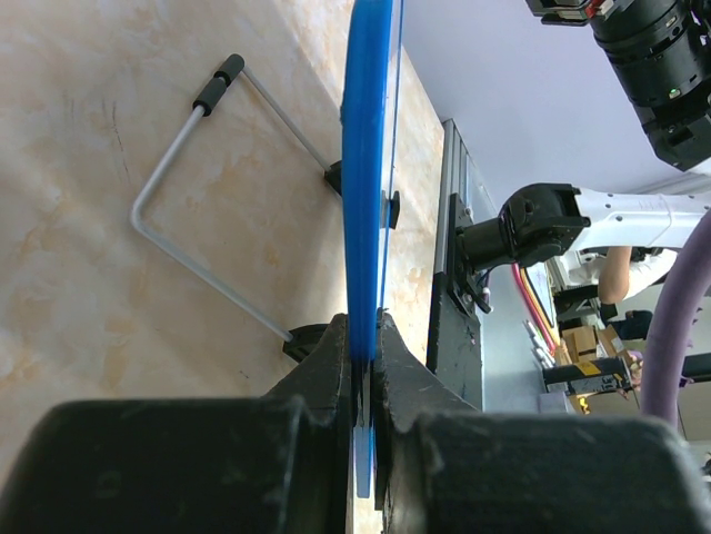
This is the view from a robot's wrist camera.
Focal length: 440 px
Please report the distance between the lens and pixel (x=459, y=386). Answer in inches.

Close to 17.9 in.

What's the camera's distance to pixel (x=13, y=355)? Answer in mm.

Looks like 140 mm.

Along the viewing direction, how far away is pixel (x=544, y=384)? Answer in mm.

It's 895 mm away.

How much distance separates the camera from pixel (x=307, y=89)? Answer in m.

Pixel (x=307, y=89) sits about 0.356 m away.

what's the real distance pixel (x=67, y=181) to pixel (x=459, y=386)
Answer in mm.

Approximately 392 mm.

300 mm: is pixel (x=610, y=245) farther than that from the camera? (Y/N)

Y

